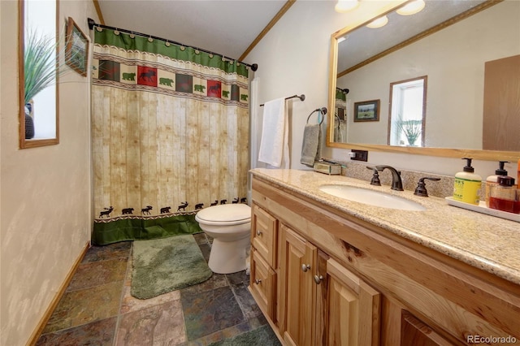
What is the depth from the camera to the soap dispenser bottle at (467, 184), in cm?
75.5
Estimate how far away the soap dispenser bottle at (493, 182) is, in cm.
71.2
